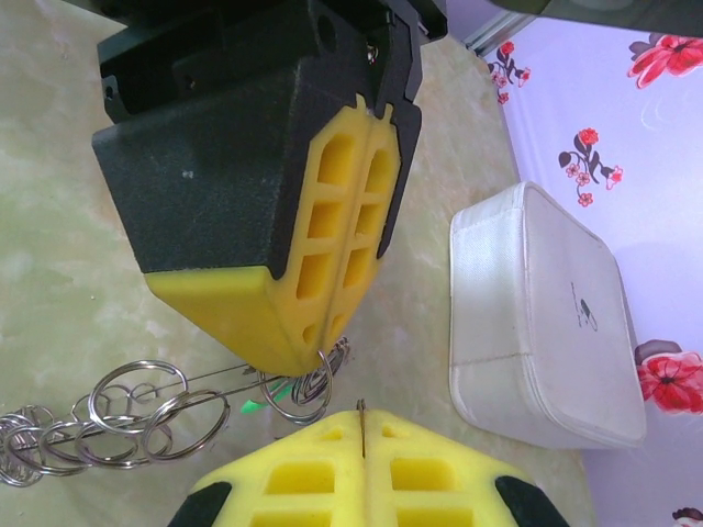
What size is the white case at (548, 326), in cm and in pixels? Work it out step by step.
Real span ≈ 27.0 cm
Opposite edges: (548, 194), (548, 447)
Apparent span = 447 - 194 = 253 px
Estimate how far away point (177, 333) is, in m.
0.269
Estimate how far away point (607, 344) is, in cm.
46.8
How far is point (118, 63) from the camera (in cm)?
9.6
